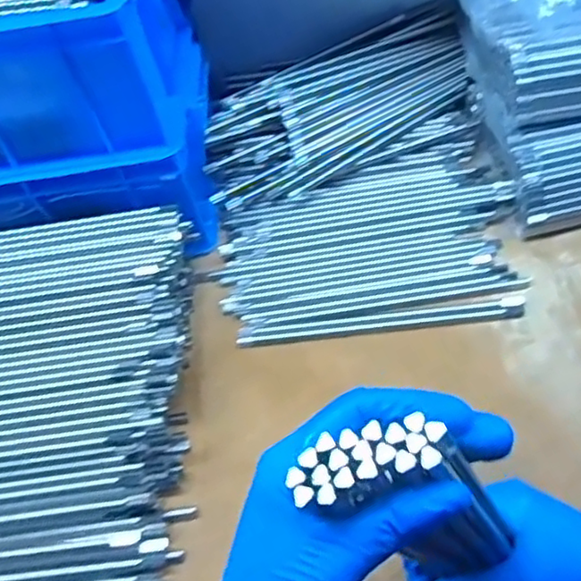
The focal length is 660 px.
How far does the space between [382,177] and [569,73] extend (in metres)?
0.19

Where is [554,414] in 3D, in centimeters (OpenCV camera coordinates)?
(19.6, 9.2, 47.0)

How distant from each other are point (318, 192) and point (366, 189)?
0.04 metres

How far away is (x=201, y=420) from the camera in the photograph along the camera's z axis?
52.2 centimetres

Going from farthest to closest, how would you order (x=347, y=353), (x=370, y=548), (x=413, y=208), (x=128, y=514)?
(x=413, y=208), (x=347, y=353), (x=128, y=514), (x=370, y=548)

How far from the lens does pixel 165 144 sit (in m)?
0.54

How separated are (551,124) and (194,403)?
377 millimetres

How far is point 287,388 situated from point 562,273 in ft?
0.81

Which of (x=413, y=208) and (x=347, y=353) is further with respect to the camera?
(x=413, y=208)

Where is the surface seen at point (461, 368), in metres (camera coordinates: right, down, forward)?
(0.133, 0.060, 0.497)

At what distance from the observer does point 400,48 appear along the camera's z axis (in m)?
0.69

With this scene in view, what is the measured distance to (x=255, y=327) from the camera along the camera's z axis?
56.4cm

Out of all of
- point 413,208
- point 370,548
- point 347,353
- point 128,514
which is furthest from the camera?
point 413,208

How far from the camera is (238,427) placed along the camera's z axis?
1.669ft

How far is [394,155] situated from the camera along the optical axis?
2.074ft

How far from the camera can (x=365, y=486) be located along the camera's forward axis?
23.1cm

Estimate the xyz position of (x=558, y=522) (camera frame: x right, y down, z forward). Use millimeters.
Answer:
(154, 133, 363)

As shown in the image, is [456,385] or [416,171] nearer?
[456,385]

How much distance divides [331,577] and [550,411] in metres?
0.29

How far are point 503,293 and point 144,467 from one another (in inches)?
12.11

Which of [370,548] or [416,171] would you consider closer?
[370,548]

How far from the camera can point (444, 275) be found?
55.6 cm

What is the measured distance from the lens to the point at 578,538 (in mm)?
356
